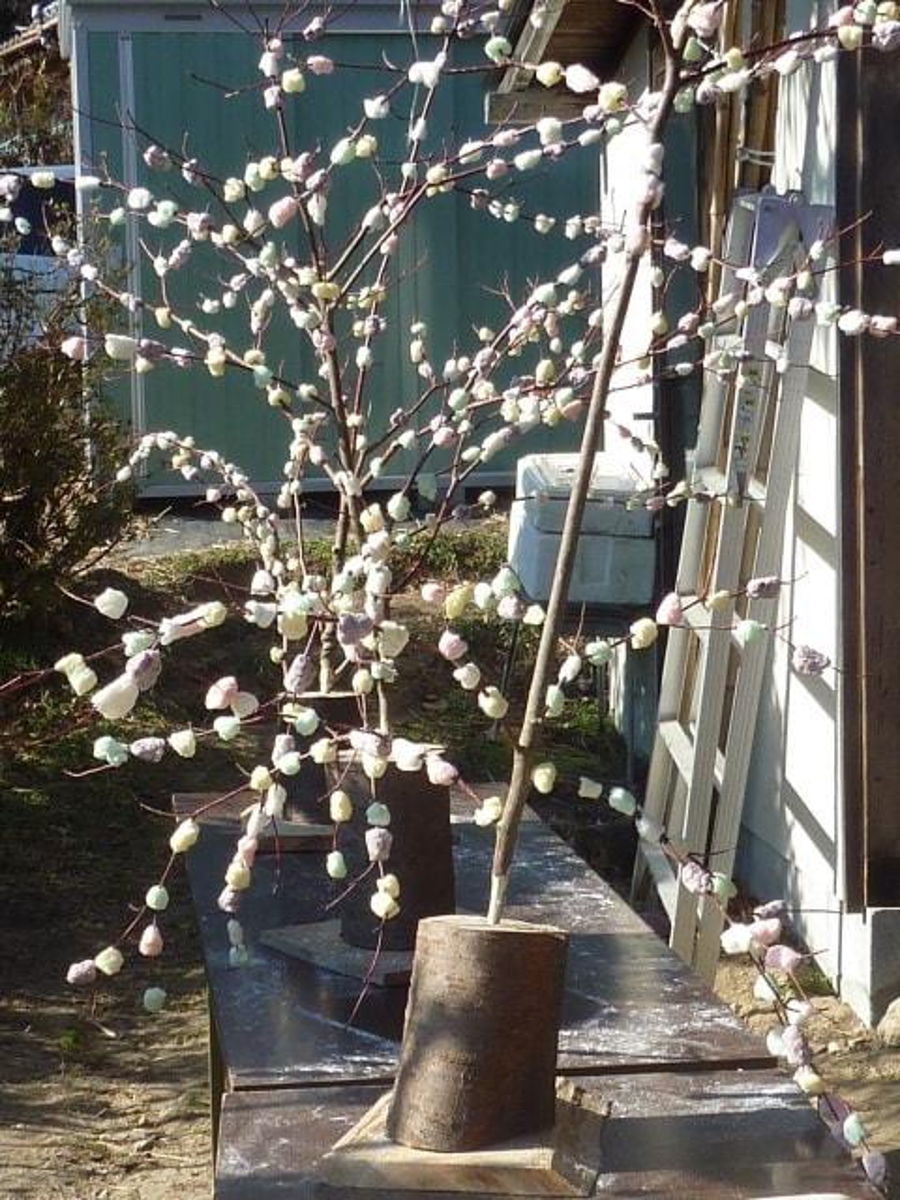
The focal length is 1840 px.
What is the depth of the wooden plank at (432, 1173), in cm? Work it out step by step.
Endpoints: (323, 1154), (601, 1154)
Real span ~ 30.3 cm
Apparent span = 601 - 323 = 278 px
Distance from the camera = focal length * real span / apparent span = 1840 * 30.3 / 278 = 200.5 cm
